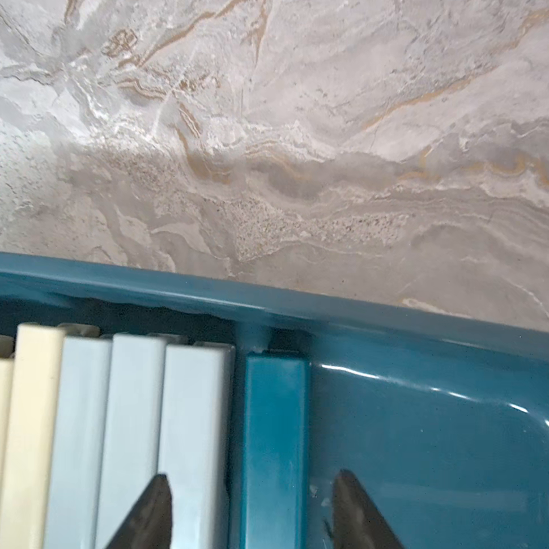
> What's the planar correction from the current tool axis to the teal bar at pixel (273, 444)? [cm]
Right 0.7 centimetres, then down 3.7 centimetres.
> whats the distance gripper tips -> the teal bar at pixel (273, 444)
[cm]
~6.1 centimetres.
